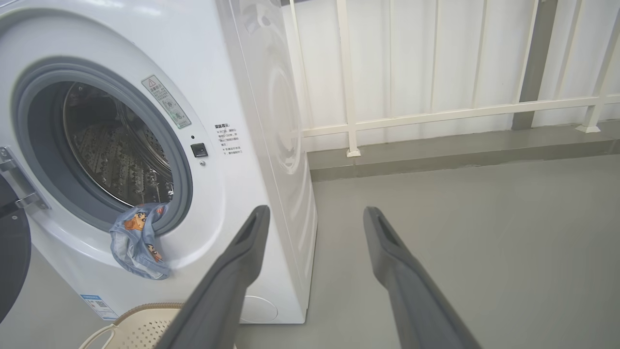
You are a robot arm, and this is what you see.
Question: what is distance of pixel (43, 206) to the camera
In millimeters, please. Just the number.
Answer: 480

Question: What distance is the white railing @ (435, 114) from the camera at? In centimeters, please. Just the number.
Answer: 118.6

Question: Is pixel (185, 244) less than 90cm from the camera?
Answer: Yes.

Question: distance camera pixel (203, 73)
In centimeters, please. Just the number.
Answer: 31.0

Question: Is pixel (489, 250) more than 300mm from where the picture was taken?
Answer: Yes.

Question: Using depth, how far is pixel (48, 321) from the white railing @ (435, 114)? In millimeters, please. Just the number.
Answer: 1747

